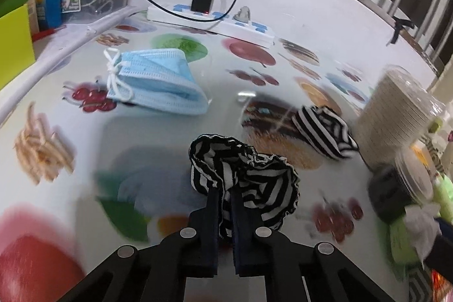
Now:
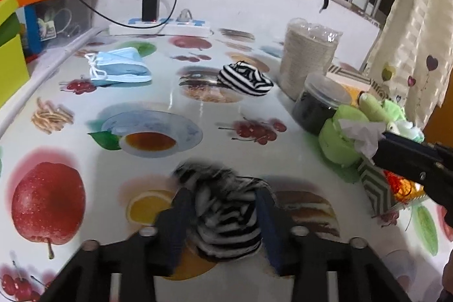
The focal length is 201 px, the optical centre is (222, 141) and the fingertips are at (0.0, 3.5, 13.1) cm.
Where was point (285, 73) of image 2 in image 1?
[365, 127]
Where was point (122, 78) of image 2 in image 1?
[158, 101]
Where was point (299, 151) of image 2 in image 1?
[370, 246]
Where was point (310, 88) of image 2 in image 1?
[402, 170]
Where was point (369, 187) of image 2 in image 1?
[413, 285]
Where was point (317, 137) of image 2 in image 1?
[388, 227]
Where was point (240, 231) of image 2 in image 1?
out of view
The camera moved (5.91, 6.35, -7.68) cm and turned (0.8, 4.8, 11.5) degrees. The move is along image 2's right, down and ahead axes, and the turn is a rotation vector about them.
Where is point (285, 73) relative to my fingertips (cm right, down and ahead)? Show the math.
Same point in image 1: (365, 127)
Lens distortion: too large to triangulate
Depth by eye ≈ 29.4 cm
Right of the camera ≈ 10.1 cm
Down from the camera ≈ -10.7 cm
Offset = (right, down, depth) − fingertips = (10.1, -10.7, 29.4) − (0.0, 3.5, 13.1) = (10.1, -14.2, 16.3) cm
Between the fingers? no
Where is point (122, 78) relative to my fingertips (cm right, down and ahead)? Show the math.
Same point in image 1: (158, 101)
Lens distortion: too large to triangulate
Depth by eye ≈ 23.0 cm
Right of the camera ≈ -12.9 cm
Down from the camera ≈ -8.2 cm
Offset = (right, down, depth) − fingertips = (-12.9, -8.2, 23.0) − (0.0, 3.5, 13.1) = (-12.9, -11.7, 9.9) cm
Between the fingers? no
